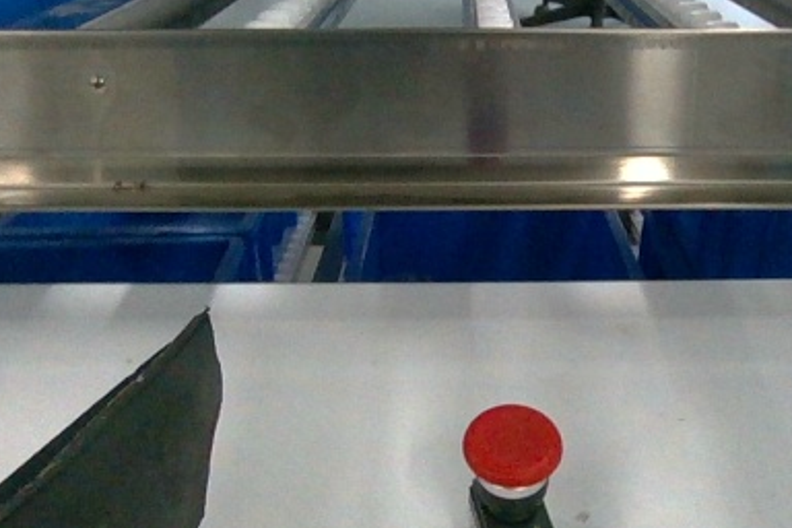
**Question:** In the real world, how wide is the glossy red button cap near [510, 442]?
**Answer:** 3.7 centimetres

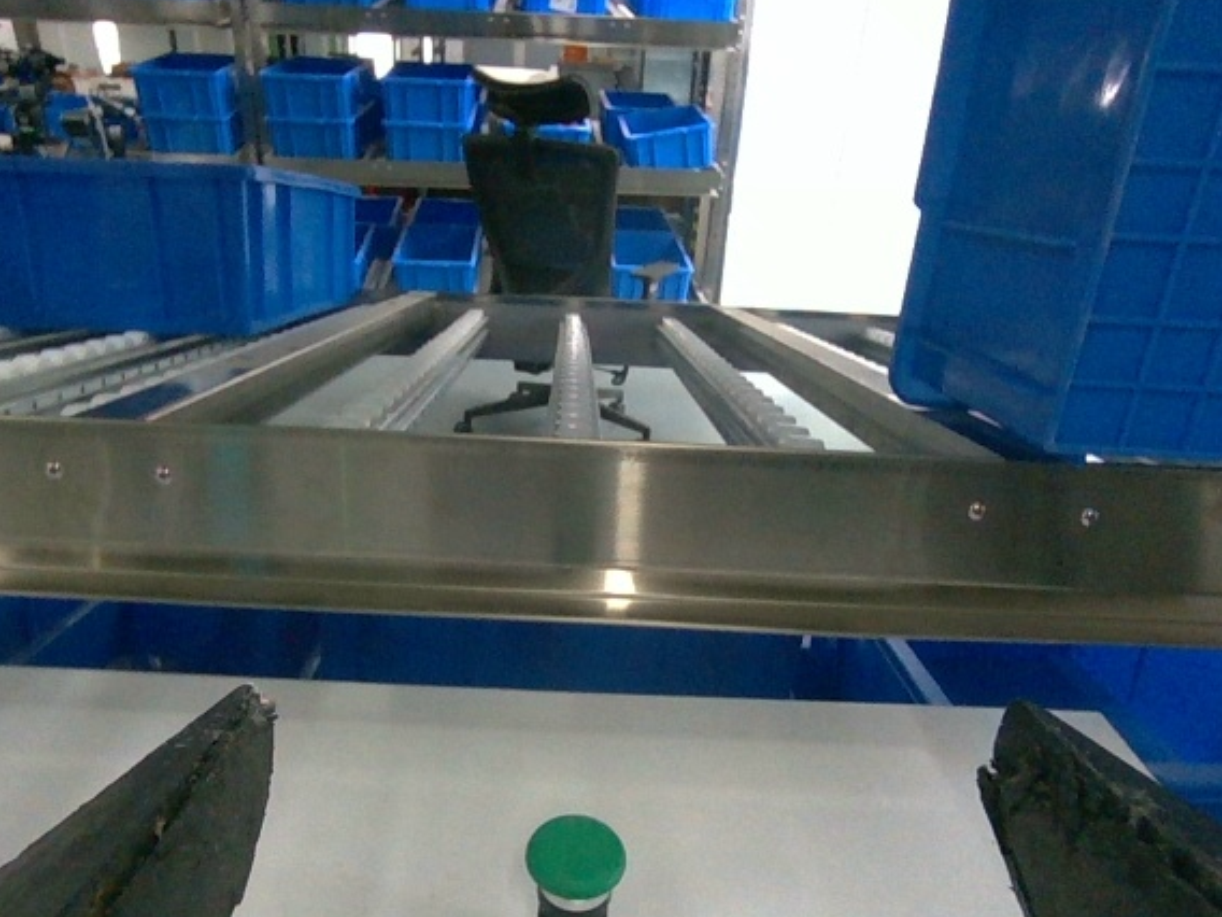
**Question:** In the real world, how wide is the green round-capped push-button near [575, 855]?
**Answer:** 3.8 centimetres

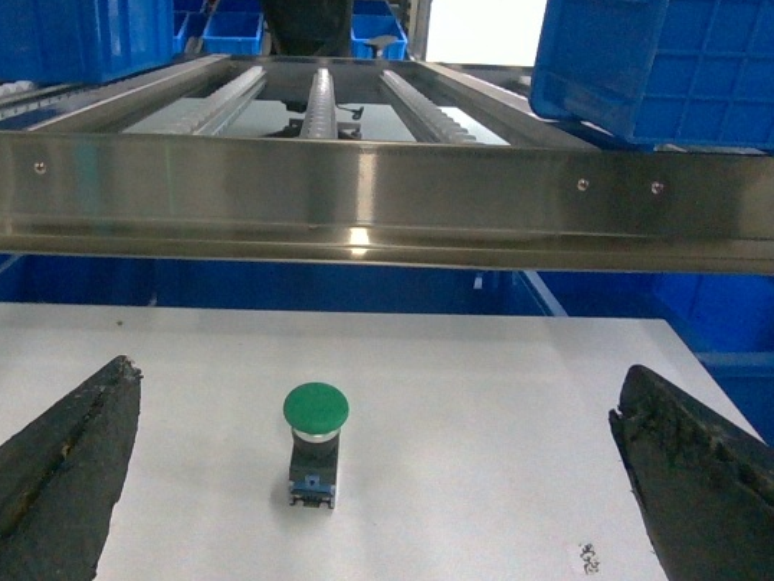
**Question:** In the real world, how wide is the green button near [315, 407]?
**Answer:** 3.8 centimetres

